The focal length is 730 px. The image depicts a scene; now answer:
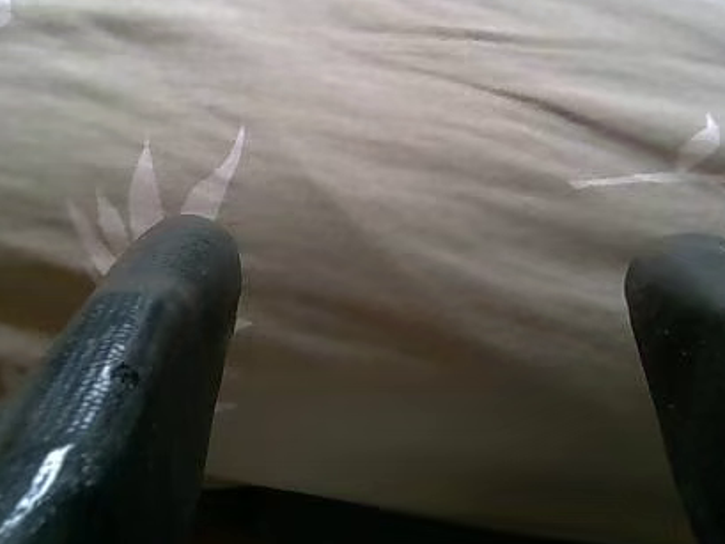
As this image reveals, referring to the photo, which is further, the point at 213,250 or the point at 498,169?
the point at 498,169

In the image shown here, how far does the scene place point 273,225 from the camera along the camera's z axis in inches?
8.18

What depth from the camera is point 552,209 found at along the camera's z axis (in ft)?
0.678

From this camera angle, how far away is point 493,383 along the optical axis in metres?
0.215

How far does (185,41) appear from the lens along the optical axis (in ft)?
0.740

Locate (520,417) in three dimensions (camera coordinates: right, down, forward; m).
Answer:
(0.048, 0.044, 0.222)

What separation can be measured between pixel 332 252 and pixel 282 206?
20 mm

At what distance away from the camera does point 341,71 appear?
0.222 metres

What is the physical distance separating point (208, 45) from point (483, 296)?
11.7cm

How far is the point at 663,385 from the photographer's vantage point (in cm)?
9.1

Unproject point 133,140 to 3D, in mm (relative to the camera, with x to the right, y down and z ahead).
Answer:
(-68, -39, 213)

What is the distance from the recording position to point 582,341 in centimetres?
20.6

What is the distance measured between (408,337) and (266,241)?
0.162 feet

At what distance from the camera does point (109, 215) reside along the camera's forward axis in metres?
0.209

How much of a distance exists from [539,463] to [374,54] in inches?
5.62

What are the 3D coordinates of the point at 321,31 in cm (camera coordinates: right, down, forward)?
(-1.3, -7.8, 22.8)

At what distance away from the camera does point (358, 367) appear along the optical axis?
8.47 inches

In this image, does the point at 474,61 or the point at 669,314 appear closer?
the point at 669,314

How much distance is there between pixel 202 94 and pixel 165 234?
13.4 cm

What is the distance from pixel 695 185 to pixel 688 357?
5.64 inches
